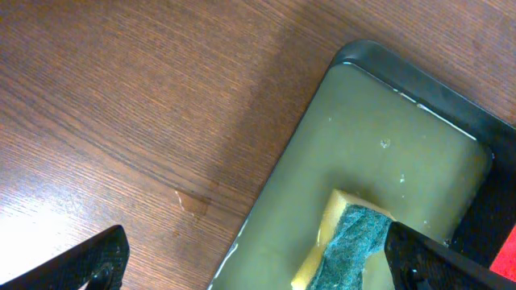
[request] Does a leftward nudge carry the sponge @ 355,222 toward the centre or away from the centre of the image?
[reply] Toward the centre.
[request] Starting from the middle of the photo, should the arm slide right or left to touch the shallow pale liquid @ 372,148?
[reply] Right.
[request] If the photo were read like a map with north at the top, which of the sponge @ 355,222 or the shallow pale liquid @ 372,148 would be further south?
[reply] The sponge.
